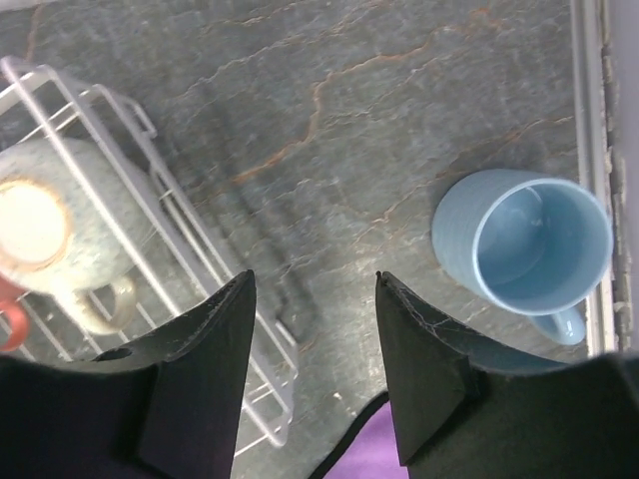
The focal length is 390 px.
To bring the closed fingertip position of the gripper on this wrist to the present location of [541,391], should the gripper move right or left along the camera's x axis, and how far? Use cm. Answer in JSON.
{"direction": "right", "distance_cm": 2.8}

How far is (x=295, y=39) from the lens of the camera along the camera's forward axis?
1.028 ft

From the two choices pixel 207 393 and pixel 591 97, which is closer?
pixel 207 393

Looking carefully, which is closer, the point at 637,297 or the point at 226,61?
the point at 226,61

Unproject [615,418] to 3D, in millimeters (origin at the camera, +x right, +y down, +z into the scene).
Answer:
(27, 16, 35)

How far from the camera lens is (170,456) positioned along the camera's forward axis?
7.0 centimetres

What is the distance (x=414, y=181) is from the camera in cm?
33.0

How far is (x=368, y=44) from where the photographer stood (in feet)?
1.025

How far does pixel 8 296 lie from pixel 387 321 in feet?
0.944

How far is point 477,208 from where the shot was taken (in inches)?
10.30

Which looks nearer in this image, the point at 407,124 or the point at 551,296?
the point at 551,296

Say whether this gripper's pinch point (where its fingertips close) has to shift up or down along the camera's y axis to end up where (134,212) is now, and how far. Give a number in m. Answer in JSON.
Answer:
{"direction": "up", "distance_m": 0.034}

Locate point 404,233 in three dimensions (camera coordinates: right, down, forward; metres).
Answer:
(0.074, -0.007, 0.337)

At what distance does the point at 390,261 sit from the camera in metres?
0.342

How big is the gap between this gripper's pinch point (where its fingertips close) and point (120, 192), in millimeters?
146

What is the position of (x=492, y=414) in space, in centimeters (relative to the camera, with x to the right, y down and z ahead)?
(2.4, 2.4, 5.4)

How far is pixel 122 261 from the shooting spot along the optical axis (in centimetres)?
23.6

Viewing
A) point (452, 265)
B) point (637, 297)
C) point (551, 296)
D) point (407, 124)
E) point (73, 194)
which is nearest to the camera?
point (73, 194)

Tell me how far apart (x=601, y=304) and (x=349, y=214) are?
282 mm

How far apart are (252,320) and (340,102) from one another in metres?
0.235

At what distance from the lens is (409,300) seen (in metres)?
0.113

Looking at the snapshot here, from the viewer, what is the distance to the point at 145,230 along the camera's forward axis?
0.251m

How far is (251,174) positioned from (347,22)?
145 mm

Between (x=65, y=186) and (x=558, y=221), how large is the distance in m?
0.335

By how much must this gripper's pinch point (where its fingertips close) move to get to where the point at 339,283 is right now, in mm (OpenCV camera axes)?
(20, 21, 197)

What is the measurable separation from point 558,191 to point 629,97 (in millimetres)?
144

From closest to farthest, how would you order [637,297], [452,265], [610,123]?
[452,265] → [610,123] → [637,297]
